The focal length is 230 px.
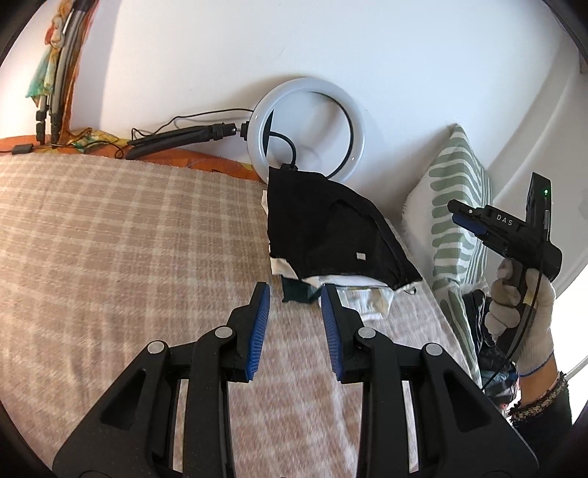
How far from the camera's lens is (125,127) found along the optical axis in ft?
1.035

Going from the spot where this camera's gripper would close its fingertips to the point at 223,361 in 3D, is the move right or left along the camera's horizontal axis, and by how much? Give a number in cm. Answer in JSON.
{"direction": "left", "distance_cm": 2.3}

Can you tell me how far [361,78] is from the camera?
0.393 m

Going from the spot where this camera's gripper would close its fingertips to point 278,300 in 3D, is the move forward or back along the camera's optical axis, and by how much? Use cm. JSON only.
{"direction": "forward", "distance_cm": 14.4}

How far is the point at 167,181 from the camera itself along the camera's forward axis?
31.8 cm

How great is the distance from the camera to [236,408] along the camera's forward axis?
161 millimetres

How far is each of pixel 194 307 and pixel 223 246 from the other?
0.318ft

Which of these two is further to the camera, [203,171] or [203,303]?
[203,171]

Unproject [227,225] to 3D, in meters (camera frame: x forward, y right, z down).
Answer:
(0.320, -0.099, -0.011)

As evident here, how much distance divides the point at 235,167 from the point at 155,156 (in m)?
0.166

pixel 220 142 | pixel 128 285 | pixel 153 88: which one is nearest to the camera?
pixel 128 285

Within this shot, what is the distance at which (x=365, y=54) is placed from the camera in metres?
0.352

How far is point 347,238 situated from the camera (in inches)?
12.06

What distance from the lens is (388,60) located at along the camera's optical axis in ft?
1.204

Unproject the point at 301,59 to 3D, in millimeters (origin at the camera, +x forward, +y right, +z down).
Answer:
(336, 12, -327)

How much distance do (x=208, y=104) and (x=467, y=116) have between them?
77.2cm

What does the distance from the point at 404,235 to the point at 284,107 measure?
1.614 feet

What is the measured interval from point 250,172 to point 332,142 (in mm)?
199

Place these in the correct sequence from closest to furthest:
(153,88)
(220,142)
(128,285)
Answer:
(128,285)
(153,88)
(220,142)

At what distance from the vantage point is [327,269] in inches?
10.45

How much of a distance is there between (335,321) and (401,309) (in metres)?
0.380

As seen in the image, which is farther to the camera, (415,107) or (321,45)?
(415,107)

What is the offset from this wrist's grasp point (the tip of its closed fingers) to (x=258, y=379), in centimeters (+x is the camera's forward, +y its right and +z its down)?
(6.4, -3.8, 11.5)

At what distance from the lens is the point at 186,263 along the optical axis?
249 mm

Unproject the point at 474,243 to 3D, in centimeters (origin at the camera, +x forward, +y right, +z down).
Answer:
(60.5, 62.7, 3.8)

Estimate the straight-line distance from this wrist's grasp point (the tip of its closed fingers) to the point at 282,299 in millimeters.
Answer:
156
